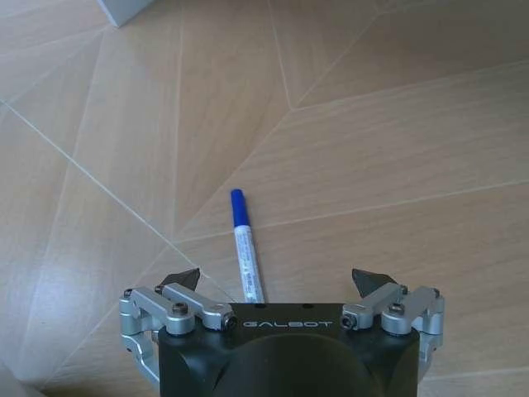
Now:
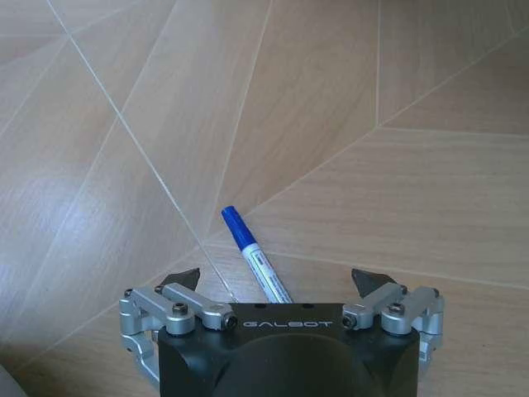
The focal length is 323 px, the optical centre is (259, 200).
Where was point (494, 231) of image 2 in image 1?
[398, 163]
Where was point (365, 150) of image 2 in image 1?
[286, 130]
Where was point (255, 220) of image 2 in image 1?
[210, 211]
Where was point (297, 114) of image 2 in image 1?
[224, 118]
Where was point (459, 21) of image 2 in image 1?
[336, 12]
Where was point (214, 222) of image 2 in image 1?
[177, 223]
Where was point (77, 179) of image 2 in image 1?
[47, 224]
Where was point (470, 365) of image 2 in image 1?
[402, 267]
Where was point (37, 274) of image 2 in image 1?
[31, 313]
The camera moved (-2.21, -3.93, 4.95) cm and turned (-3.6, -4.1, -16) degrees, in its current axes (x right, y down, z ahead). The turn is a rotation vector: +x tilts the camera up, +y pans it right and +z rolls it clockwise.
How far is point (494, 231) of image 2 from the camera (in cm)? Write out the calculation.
In image 1: (398, 163)
Lens distortion: small
Without the rotation = (398, 163) rotated by (3.6, 4.1, 16) degrees = (435, 186)
Disparity in x = 435 - 494 = -59 px
Pixels from centre = 435 - 259 = 176 px
Depth = (focal length * move right - pixels from centre * move ahead) / disparity = (323 * (-2.21) - 176 * 4.95) / (-59) = (-713.83 - 871.2) / (-59) = -1585.03 / (-59) = 26.9 cm
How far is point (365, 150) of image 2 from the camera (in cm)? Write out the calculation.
In image 1: (286, 130)
Lens distortion: small
Without the rotation = (286, 130) rotated by (3.6, 4.1, 16) degrees = (331, 122)
Disparity in x = 331 - 365 = -34 px
Pixels from centre = 331 - 259 = 72 px
Depth = (focal length * move right - pixels from centre * move ahead) / disparity = (323 * (-2.21) - 72 * 4.95) / (-34) = (-713.83 - 356.4) / (-34) = -1070.23 / (-34) = 31.5 cm
